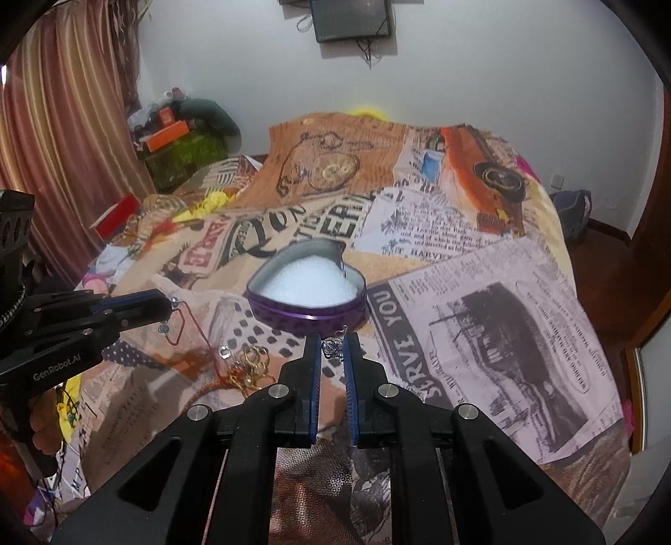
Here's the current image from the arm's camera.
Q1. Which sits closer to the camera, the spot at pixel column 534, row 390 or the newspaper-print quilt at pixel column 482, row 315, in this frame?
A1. spot at pixel column 534, row 390

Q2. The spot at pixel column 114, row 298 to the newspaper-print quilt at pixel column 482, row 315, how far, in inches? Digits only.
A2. 11.5

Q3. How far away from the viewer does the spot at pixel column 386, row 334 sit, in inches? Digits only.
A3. 8.1

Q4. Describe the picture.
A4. A black gripper reaches over a bed with a printed cover, where an open container and some jewelry-like items lie, with a curtain and a pale wall behind.

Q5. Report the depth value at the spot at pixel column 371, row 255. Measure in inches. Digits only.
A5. 11.2

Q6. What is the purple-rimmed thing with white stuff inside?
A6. It is a heart-shaped container holding a white, grainy-looking material.

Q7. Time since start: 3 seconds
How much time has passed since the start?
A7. 3 seconds

